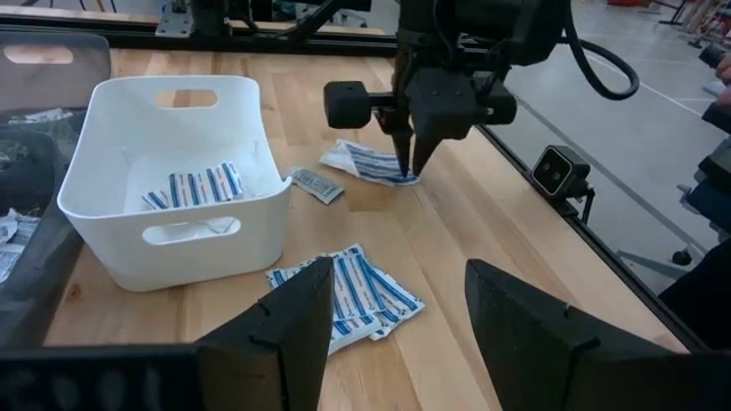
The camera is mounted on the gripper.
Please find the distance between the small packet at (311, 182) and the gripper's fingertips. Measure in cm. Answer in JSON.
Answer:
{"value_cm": 28.9}
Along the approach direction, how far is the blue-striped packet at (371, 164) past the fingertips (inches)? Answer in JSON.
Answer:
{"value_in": 12.7}
